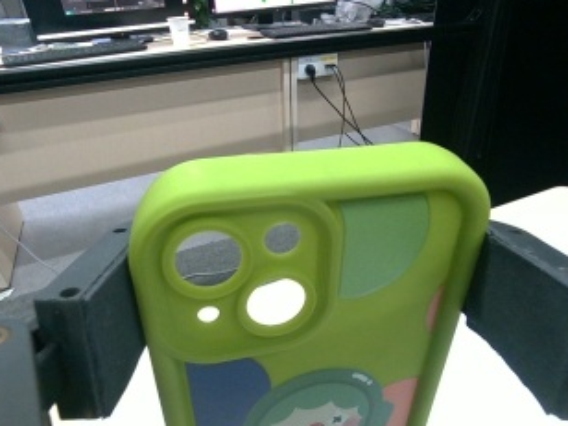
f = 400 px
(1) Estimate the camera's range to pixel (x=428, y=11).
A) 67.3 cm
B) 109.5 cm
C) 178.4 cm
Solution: C
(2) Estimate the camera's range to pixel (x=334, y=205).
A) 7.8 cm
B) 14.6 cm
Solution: A
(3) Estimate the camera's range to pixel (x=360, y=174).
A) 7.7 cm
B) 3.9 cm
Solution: A
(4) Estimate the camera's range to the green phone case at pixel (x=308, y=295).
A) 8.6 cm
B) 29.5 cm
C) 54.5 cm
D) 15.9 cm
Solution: A
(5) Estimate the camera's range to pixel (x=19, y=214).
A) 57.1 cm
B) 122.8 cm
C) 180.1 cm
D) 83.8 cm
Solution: C
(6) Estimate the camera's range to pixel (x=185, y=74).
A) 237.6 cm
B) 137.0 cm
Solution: B
